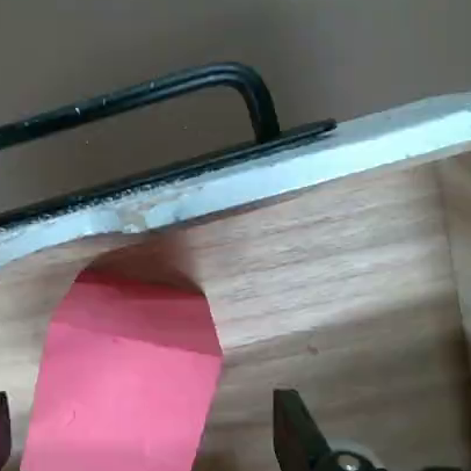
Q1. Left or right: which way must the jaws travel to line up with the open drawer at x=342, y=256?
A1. The open drawer at x=342, y=256? right.

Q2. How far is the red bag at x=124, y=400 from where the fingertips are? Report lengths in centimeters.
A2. About 1.0cm from the red bag at x=124, y=400.

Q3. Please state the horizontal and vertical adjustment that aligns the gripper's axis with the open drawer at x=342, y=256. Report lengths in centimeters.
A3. You'd move 8.8cm to the right and 3.8cm up.

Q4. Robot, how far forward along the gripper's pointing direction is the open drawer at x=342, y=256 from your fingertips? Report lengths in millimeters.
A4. About 57mm.

